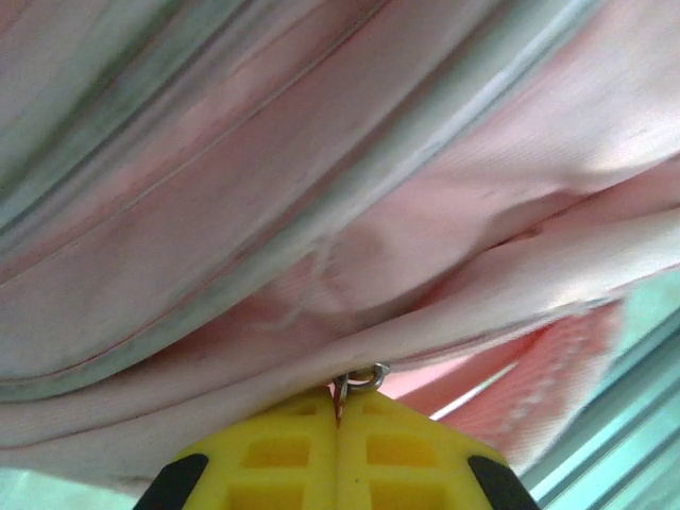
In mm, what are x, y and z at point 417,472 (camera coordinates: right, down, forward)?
(12, 31, 60)

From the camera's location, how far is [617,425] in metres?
0.27

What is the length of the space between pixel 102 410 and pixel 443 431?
7.8cm

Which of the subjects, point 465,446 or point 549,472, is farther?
point 549,472

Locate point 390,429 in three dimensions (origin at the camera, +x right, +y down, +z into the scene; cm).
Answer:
(1.0, 3.0, 7.2)

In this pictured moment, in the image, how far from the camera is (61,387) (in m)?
0.10

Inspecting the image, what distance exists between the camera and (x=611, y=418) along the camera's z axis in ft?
0.88

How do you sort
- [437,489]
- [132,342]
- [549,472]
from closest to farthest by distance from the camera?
[437,489], [132,342], [549,472]

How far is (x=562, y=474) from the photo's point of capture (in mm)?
260

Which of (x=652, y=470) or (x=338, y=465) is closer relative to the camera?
(x=338, y=465)

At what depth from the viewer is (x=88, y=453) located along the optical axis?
96 millimetres

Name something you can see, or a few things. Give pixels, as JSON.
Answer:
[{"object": "small metal ring", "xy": [361, 376]}]

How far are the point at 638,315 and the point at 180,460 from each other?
299mm

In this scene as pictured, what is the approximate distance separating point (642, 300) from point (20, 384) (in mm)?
321

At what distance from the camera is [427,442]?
0.07 m

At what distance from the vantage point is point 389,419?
7.6 cm

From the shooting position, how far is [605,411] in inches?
10.56
